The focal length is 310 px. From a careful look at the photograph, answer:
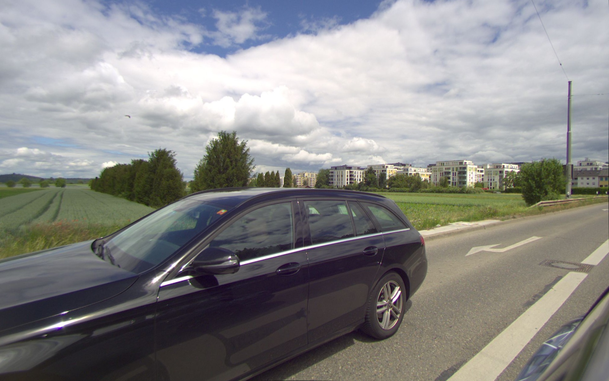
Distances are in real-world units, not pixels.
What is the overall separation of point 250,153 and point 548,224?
14013mm

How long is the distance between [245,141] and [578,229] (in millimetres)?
15045

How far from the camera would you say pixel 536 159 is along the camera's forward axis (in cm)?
2330

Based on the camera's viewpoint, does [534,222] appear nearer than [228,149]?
Yes

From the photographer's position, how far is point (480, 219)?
13.0m

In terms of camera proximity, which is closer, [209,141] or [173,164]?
[209,141]

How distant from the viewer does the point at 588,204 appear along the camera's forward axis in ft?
84.0

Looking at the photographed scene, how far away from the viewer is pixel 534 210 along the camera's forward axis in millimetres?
16059

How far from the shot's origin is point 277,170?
30.1 metres

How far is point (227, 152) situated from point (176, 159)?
1651cm

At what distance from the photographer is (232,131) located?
17276 millimetres

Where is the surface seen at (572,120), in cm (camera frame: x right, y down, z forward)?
(2405, -561, 2777)

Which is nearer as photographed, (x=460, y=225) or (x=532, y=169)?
(x=460, y=225)

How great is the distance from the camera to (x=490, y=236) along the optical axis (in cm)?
939

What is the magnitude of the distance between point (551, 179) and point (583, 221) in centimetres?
1026

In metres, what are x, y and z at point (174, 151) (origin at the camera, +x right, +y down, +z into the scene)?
(-12.96, -3.52, 32.43)

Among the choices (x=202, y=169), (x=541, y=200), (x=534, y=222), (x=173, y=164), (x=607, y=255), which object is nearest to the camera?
(x=607, y=255)

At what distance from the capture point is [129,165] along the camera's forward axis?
4041 cm

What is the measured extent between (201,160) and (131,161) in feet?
82.2

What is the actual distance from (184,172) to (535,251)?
28542mm

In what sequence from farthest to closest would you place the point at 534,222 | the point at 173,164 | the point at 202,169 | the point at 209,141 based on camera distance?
the point at 173,164
the point at 202,169
the point at 209,141
the point at 534,222

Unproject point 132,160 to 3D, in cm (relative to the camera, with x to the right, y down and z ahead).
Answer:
(-2202, -327, 4116)

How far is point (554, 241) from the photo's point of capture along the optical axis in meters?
8.68
